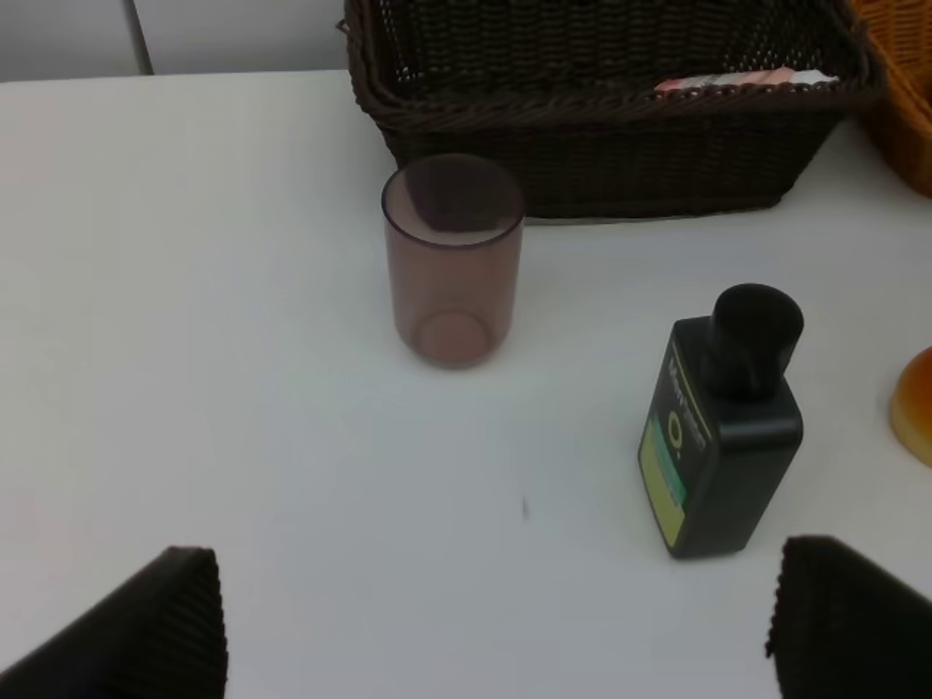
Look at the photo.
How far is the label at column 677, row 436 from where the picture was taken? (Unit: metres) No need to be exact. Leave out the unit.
0.37

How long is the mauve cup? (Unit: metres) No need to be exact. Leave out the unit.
0.11

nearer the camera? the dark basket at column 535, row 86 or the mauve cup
mauve cup

